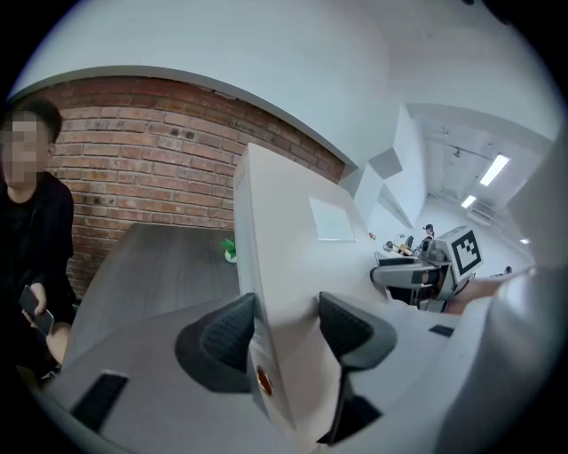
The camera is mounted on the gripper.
[request] which is nearer, pixel <210, 309> or pixel <314, 249>
Tell me briefly.
[reply] Pixel <210, 309> sits closer.
[request] Calculate the distance from pixel <383, 212> to pixel <201, 157>. Tell me briefly.
[reply] Around 244.9 cm.
[request] Tell me the distance from the viewpoint to pixel <383, 212>. Tell me briefly.
[reply] Estimated at 189.6 cm.
